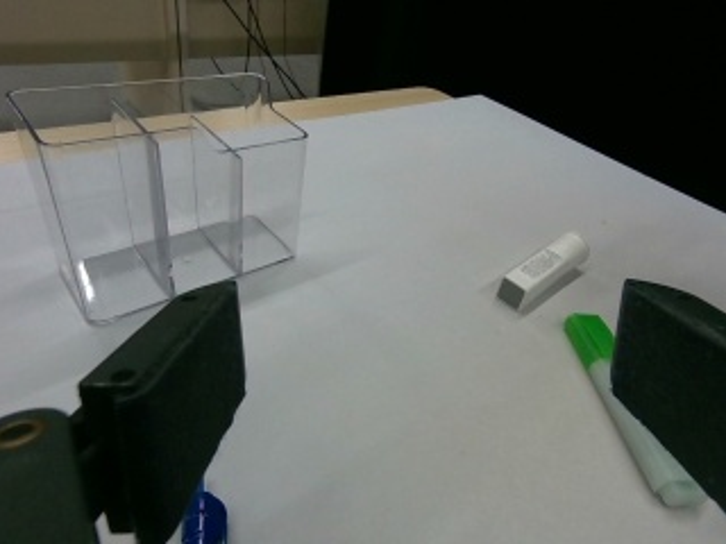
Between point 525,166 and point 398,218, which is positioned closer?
point 398,218

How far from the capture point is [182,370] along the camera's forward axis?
0.072 metres

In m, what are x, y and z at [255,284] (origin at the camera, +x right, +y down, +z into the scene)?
(-0.065, 0.008, 0.305)

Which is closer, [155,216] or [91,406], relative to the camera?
[91,406]

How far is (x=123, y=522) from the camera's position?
0.223ft

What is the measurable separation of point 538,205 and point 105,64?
154.0cm

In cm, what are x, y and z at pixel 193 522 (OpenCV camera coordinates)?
(-6.1, 9.2, 18.2)

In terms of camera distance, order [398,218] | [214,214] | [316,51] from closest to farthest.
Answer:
[214,214] < [398,218] < [316,51]

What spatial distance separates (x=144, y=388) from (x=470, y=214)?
0.374m

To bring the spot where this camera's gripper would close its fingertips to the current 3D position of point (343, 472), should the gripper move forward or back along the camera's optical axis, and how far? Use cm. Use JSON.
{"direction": "forward", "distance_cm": 10.3}

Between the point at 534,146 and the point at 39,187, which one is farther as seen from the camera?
the point at 534,146

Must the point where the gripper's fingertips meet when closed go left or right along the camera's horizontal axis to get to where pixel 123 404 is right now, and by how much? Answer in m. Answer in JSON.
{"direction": "left", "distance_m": 0.045}

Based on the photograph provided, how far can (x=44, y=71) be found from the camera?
1.435 m

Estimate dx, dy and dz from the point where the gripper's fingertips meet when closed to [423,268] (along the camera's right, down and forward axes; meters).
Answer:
(0.027, -0.010, 0.230)

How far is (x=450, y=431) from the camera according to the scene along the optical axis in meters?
0.239

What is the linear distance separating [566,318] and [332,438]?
183 millimetres

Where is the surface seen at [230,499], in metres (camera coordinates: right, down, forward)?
(-0.053, 0.091, 0.200)

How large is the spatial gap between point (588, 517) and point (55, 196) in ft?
0.882

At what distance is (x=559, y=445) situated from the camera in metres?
0.242

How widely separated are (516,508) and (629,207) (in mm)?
368

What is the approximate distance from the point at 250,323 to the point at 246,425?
0.066 meters

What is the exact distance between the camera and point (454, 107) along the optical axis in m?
0.625

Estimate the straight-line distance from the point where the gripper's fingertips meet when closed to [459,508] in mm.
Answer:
138

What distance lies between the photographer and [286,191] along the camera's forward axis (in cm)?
29.1

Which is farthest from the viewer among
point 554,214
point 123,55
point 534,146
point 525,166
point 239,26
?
point 239,26

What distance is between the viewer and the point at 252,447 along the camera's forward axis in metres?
0.219

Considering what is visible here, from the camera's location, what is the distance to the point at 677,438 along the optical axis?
7.8 cm
